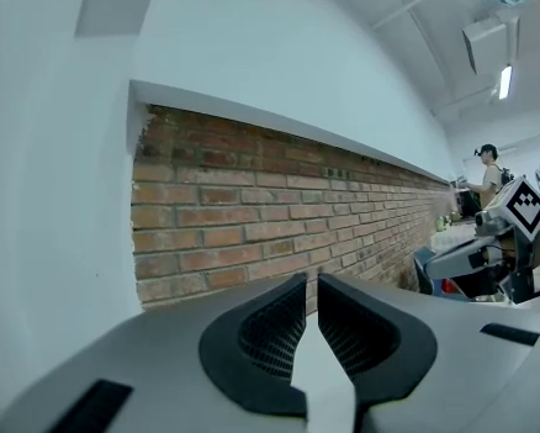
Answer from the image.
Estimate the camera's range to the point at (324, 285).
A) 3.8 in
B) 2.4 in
A
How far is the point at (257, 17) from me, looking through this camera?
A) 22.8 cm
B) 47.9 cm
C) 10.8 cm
B
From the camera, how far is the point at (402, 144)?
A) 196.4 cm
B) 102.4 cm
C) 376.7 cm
B
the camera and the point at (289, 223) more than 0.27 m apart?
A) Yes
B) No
A
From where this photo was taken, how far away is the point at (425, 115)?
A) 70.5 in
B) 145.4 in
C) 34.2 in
A
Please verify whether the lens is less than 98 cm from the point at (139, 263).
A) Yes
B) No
A
